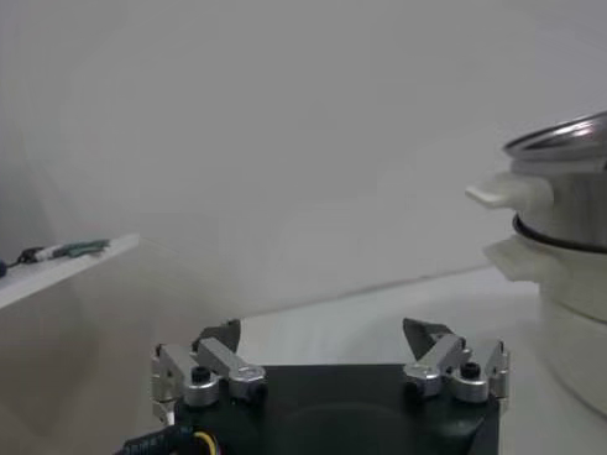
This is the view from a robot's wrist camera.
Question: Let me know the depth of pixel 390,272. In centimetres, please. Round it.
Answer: 72 centimetres

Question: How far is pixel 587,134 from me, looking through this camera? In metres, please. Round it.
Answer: 0.42 metres

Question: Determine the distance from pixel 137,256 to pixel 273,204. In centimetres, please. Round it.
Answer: 29 centimetres

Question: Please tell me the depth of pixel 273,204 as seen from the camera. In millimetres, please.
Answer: 718 millimetres

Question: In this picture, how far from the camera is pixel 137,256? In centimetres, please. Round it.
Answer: 77 centimetres

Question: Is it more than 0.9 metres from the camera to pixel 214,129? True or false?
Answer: false

